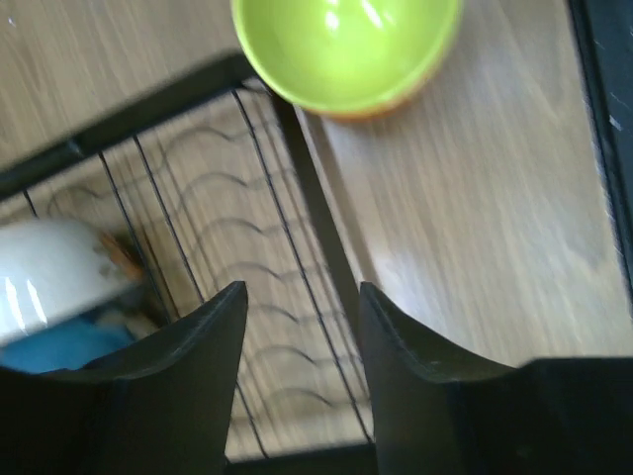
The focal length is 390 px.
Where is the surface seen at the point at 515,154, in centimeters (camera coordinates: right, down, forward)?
(13.0, -5.8, 25.3)

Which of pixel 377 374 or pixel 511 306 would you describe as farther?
pixel 511 306

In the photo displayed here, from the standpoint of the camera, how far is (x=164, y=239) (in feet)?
1.08

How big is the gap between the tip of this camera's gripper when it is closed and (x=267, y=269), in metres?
0.17

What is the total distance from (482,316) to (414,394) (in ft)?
0.78

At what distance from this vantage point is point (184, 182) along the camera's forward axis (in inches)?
12.46

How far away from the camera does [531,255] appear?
262 mm

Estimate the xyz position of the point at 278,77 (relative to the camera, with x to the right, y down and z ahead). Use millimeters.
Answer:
(-21, -86, 202)

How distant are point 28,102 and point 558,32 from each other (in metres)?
0.42

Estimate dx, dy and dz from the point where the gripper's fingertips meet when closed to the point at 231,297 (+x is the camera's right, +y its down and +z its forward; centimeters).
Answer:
(-2.2, -0.1, -2.3)

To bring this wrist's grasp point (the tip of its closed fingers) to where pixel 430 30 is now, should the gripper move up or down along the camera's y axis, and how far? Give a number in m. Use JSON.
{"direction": "up", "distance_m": 0.129}

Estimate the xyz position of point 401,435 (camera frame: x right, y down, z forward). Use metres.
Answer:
(0.016, 0.037, 0.074)

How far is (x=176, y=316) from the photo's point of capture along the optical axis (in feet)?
1.12

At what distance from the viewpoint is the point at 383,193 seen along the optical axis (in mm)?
279

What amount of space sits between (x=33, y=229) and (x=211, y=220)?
119 millimetres

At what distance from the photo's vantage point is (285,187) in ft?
0.97

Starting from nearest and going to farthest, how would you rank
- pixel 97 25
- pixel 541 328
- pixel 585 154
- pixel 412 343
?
pixel 412 343
pixel 585 154
pixel 541 328
pixel 97 25

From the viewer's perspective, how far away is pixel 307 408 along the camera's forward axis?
0.32m

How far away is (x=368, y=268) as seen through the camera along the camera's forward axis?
0.955 feet

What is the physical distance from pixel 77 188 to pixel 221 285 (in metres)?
0.16

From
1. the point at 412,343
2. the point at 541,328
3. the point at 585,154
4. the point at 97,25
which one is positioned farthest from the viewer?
the point at 97,25

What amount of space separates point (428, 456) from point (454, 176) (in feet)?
0.75

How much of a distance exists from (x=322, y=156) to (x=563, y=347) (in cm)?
21.6

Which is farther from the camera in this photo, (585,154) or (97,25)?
(97,25)

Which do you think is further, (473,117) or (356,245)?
(356,245)

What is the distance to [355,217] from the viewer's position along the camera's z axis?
0.29 m

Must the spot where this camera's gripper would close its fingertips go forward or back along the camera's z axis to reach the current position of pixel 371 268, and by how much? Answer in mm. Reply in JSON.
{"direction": "forward", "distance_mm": 141}
